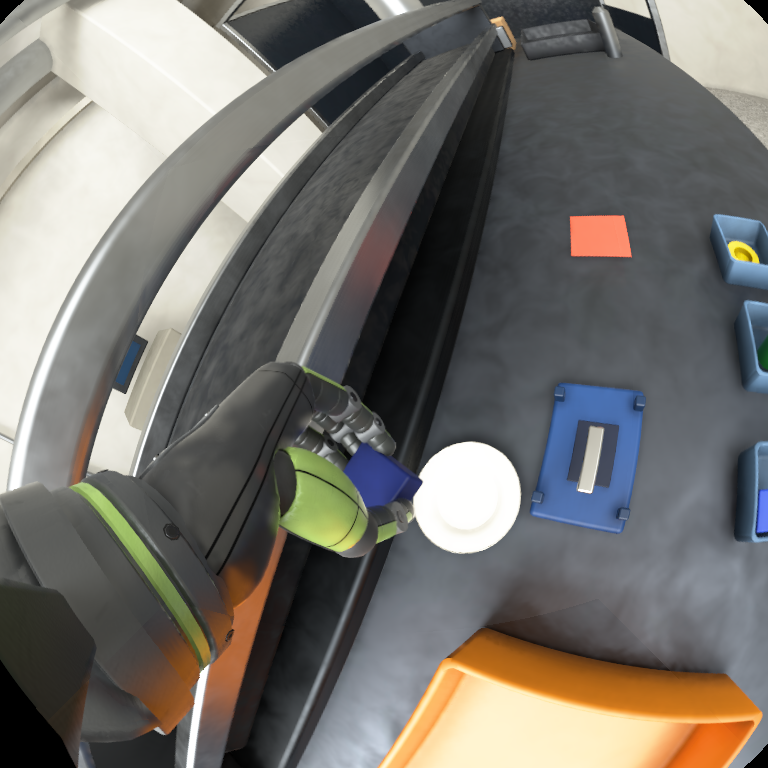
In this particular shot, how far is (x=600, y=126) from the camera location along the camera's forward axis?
37.2 cm

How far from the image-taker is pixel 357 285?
260 millimetres

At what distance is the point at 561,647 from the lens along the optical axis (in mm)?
177

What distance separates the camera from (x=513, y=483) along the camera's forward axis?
26.3cm

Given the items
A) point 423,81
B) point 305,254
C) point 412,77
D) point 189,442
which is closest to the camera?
point 189,442

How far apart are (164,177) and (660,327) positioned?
1.413 ft

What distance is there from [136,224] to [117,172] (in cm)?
354.9

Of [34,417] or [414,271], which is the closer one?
[34,417]

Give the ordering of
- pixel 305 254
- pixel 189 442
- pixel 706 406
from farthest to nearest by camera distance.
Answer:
pixel 305 254 → pixel 706 406 → pixel 189 442

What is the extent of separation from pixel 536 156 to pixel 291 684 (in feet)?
2.928

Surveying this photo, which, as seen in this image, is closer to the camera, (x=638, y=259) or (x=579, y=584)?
(x=579, y=584)

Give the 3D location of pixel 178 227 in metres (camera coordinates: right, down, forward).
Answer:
(-0.118, -0.090, 0.140)

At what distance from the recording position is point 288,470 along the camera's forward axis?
9.3cm

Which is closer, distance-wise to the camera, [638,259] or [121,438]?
[638,259]

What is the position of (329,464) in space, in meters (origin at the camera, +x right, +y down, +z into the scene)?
(-0.019, 0.028, 0.106)

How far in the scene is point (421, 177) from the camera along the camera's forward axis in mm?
318

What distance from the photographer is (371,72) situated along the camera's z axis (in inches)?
81.69

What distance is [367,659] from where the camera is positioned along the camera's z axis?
0.859ft

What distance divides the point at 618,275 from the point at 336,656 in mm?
530

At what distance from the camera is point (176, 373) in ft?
1.496

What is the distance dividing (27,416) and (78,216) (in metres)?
3.392

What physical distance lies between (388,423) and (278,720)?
1.421 ft

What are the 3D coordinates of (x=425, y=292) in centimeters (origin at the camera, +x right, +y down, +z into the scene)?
(5.2, -11.4, 38.2)
